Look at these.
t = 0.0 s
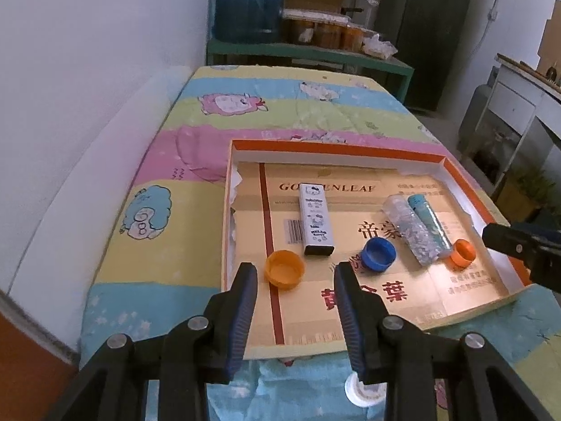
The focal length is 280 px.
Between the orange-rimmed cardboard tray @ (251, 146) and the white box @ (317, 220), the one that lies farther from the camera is the orange-rimmed cardboard tray.
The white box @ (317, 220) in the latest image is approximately 3 centimetres in width.
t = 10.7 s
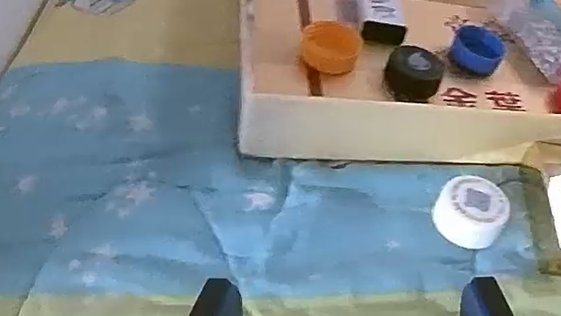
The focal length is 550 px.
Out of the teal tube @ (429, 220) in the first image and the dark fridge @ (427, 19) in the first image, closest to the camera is the teal tube.
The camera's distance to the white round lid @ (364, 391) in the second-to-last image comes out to 14 centimetres.
